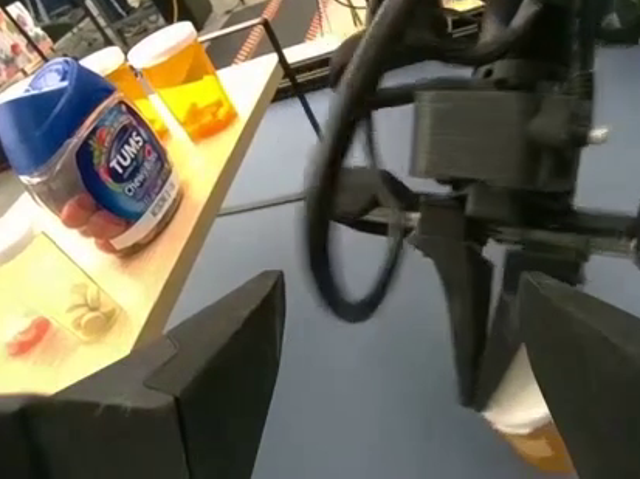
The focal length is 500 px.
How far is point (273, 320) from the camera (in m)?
0.09
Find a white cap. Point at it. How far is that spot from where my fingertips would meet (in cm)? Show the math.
Where the fingertips would meet: pixel (404, 292), depth: about 11.0 cm
White cap: pixel (172, 37), depth: about 31.5 cm
Ahead = object depth - fingertip depth = 31.5 - 11.0 = 20.5 cm
Right of the fingertips: about -12.7 cm
Down from the fingertips: about -12.4 cm
Total distance = sqrt(ahead^2 + right^2 + down^2) = sqrt(20.5^2 + (-12.7)^2 + (-12.4)^2) = 27.1 cm
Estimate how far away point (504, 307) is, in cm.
22.1
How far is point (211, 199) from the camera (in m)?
0.29
